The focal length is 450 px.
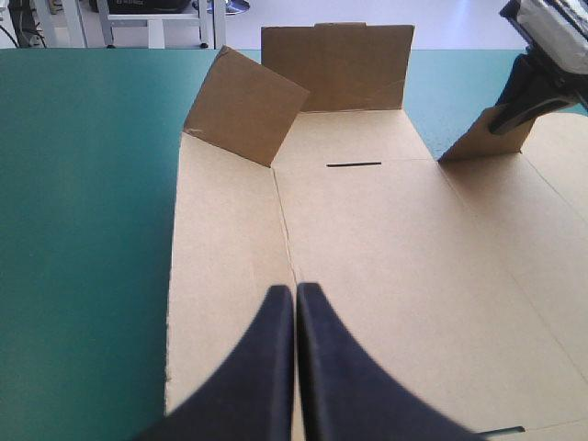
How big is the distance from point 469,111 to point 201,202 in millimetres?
413

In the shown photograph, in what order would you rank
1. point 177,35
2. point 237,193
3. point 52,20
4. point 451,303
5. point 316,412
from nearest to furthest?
point 316,412 < point 451,303 < point 237,193 < point 52,20 < point 177,35

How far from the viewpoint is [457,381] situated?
0.299m

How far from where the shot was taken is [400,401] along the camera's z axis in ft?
0.218

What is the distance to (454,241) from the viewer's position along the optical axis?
406 millimetres

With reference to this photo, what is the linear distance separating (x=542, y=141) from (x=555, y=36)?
216mm

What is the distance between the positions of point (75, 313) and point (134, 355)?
58 mm

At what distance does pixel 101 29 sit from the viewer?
167.8 centimetres

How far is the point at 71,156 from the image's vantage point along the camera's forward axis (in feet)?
1.560

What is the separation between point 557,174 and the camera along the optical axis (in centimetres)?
50.4

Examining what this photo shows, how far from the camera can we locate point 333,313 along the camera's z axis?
0.315ft

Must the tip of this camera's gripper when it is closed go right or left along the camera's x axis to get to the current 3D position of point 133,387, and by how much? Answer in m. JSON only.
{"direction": "left", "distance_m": 0.098}

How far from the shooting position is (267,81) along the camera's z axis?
0.422m

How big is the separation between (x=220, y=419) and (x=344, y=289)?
0.299 meters

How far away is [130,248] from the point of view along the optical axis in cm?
37.6

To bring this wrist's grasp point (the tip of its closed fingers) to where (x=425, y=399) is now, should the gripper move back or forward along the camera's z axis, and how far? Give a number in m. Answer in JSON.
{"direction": "forward", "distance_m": 0.168}

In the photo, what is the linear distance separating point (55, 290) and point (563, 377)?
0.361 metres

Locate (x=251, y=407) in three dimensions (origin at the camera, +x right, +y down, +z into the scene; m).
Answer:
(-0.006, 0.030, 0.066)

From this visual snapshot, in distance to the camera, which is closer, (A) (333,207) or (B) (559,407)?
(B) (559,407)

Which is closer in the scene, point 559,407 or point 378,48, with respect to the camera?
point 559,407

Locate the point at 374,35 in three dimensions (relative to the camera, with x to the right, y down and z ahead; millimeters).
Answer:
(95, -185, 518)

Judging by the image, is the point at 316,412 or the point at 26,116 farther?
the point at 26,116

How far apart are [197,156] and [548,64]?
0.320 m

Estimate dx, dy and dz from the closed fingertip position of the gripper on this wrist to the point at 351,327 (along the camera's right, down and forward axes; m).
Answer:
(0.042, 0.062, 0.207)

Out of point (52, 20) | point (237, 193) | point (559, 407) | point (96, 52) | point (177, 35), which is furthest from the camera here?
point (177, 35)

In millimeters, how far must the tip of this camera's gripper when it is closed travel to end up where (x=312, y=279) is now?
243

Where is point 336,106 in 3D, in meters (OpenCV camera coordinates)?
(0.059, -0.116, 0.576)
